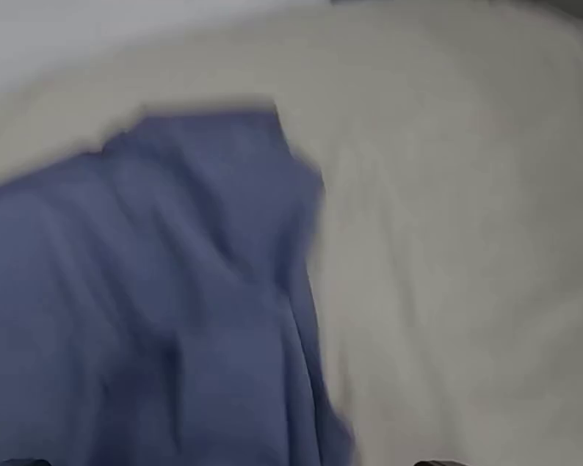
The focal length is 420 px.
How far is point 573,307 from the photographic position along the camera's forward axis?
241mm

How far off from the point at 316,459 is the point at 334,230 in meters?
0.174

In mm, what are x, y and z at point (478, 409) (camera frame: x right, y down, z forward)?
(107, 94, 206)

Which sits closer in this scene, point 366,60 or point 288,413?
point 288,413

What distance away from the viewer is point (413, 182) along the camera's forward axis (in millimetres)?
347

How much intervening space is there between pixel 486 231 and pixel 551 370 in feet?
0.384

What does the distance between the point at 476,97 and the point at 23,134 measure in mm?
665

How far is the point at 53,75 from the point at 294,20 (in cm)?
59.9

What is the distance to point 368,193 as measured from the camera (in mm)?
343

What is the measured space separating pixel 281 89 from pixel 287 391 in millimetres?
400

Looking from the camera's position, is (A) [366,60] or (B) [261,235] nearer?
(B) [261,235]

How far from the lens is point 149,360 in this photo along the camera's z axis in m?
0.241

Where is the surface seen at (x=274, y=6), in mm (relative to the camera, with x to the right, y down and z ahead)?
(-27, -602, 1013)

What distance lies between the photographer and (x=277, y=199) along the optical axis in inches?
13.12

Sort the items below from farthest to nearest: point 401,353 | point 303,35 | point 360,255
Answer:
point 303,35 → point 360,255 → point 401,353

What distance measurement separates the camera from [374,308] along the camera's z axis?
0.264 meters

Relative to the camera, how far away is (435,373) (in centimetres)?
22.5

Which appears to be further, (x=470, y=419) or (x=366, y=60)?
(x=366, y=60)

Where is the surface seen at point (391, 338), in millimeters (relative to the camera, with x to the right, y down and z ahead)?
(62, 63, 246)

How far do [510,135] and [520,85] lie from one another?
125mm

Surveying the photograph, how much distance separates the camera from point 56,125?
0.581 meters

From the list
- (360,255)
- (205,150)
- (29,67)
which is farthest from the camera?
(29,67)

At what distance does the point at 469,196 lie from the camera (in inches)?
12.88
